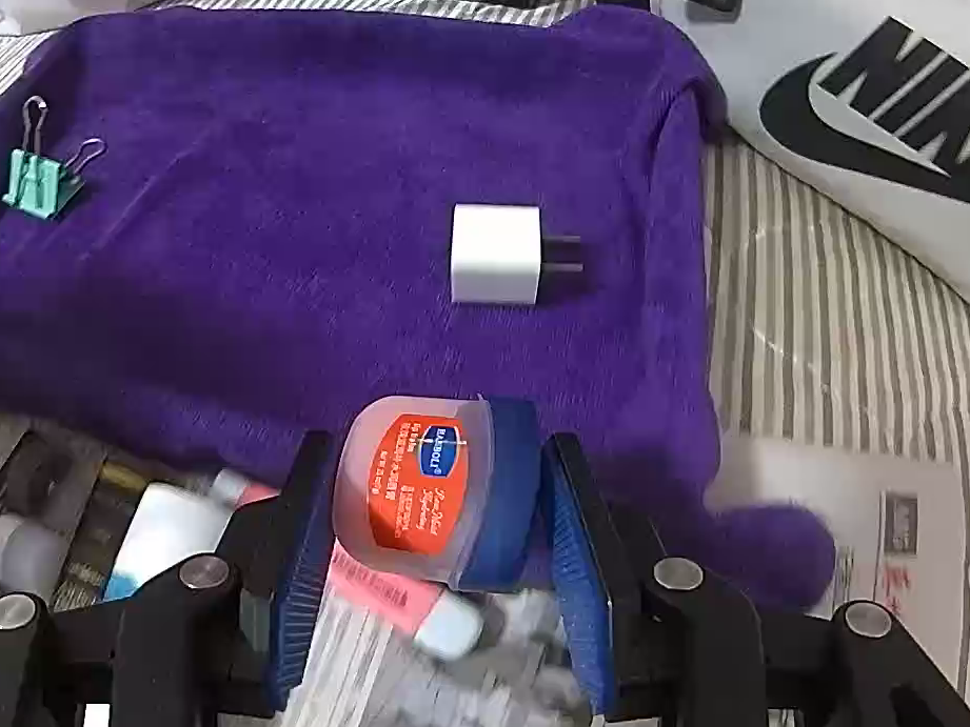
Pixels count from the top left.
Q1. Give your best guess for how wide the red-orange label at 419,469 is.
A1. 0.6 inches

